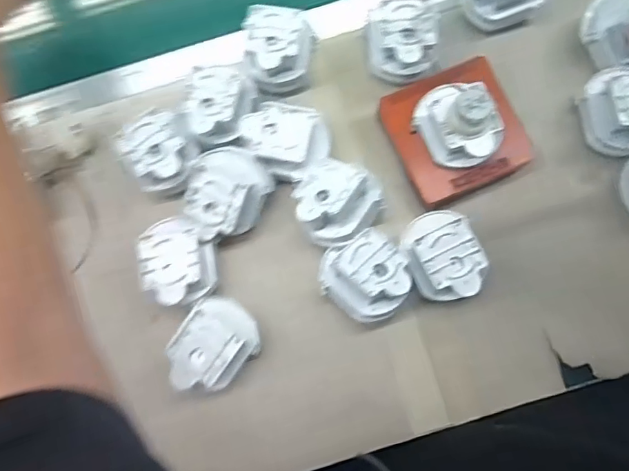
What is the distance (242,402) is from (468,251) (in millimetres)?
212

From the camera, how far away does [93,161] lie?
44.4cm

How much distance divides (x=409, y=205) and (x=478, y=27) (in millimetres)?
170

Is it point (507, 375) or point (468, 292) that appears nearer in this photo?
point (468, 292)

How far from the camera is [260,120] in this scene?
398 millimetres

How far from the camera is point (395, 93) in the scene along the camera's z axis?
41.7 centimetres

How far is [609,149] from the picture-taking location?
418mm

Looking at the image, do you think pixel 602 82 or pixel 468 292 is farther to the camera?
pixel 602 82

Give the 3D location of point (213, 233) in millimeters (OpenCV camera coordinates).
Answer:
(-80, -2, 394)

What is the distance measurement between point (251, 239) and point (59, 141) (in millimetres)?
180

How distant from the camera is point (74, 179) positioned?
43.2 cm

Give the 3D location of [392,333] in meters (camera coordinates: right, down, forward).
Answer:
(0.065, 0.082, 0.415)

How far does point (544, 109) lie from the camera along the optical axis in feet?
1.443

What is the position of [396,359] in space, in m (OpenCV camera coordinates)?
(0.067, 0.102, 0.410)

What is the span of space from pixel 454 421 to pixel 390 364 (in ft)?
0.221

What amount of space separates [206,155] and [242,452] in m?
0.231

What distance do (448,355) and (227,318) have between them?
18.5 centimetres

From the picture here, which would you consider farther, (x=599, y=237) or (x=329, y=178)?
(x=599, y=237)

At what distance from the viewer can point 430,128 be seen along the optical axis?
1.329 ft

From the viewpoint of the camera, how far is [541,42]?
0.429 m

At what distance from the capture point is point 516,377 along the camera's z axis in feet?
1.338
